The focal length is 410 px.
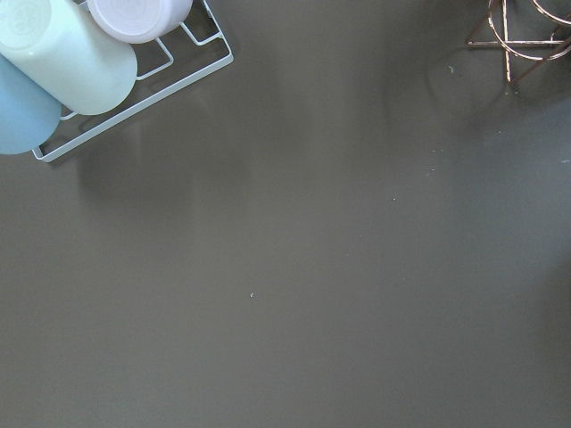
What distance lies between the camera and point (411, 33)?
42.9cm

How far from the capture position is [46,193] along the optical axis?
1.421ft

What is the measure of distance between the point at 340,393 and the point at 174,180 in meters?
0.271

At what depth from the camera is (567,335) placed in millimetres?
402

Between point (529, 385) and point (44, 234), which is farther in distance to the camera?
point (44, 234)

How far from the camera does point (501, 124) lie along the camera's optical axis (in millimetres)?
419

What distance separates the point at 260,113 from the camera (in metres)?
0.430

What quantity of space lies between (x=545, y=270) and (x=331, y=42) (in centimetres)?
31.5

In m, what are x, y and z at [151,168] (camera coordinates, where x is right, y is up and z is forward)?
(-0.140, 0.049, 0.431)

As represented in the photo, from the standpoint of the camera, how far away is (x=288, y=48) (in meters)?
0.433

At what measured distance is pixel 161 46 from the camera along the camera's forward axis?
0.408 m

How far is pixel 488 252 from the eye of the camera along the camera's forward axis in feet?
1.347

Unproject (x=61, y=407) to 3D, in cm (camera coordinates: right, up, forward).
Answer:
(-22.7, -19.3, 41.7)

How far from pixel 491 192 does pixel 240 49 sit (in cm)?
29.5

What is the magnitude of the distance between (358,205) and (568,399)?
0.275 m

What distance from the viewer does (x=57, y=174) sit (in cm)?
43.4

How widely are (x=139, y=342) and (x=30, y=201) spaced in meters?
0.187

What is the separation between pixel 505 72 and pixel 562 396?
32.5cm

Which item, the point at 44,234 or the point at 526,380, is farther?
the point at 44,234

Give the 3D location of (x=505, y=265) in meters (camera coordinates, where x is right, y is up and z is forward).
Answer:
(0.217, -0.048, 0.409)
